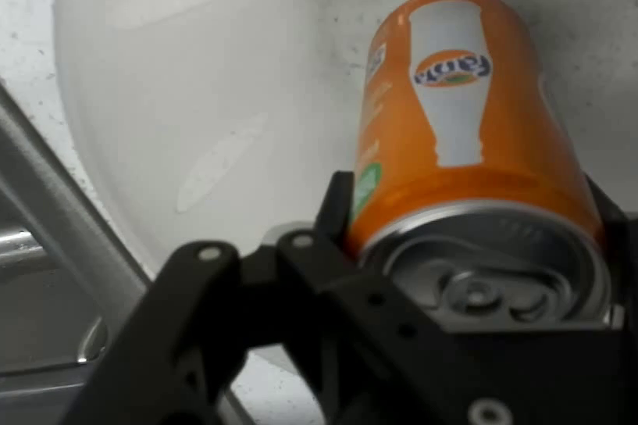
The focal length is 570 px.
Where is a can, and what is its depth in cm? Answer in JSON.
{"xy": [476, 224], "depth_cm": 11.9}
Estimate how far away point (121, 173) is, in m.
0.150
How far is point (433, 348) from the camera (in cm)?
8.0
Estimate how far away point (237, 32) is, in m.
0.185
